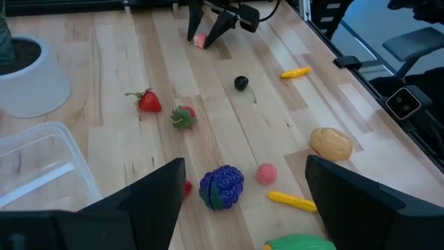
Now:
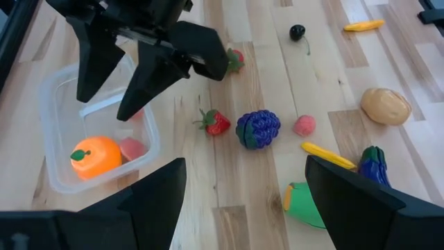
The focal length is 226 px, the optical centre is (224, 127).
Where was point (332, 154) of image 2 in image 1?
[297, 199]
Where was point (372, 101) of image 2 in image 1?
[321, 141]
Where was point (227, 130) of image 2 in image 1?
[190, 193]
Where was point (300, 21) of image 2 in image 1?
[242, 73]
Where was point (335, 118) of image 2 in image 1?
[291, 160]
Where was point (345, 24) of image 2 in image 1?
[281, 72]
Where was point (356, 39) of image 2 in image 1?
[293, 85]
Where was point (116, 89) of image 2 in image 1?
[49, 164]
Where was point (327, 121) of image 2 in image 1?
[285, 164]
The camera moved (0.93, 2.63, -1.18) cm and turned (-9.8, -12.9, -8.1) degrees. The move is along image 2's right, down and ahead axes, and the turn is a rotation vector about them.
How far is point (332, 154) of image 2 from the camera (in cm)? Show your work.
Same point in image 1: (297, 199)
Lens distortion: small
Corrected for the turn = (297, 199) rotated by (9.8, 12.9, 8.1) degrees = (344, 177)
Disparity in y = 177 - 154 = 23 px
Pixels from centre = 177 - 127 = 50 px
Depth = (focal length * move down - pixels from centre * move ahead) / disparity = (226 * 2.63 - 50 * (-1.18)) / 23 = (594.38 - (-59)) / 23 = 653.38 / 23 = 28.4 cm
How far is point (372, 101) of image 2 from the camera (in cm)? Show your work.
Same point in image 1: (321, 141)
Lens distortion: small
Corrected for the turn = (321, 141) rotated by (9.8, 12.9, 8.1) degrees = (388, 121)
Disparity in y = 121 - 101 = 20 px
Pixels from centre = 121 - 127 = -6 px
Depth = (focal length * move down - pixels from centre * move ahead) / disparity = (226 * 2.63 - (-6) * (-1.18)) / 20 = (594.38 - 7.08) / 20 = 587.3 / 20 = 29.4 cm
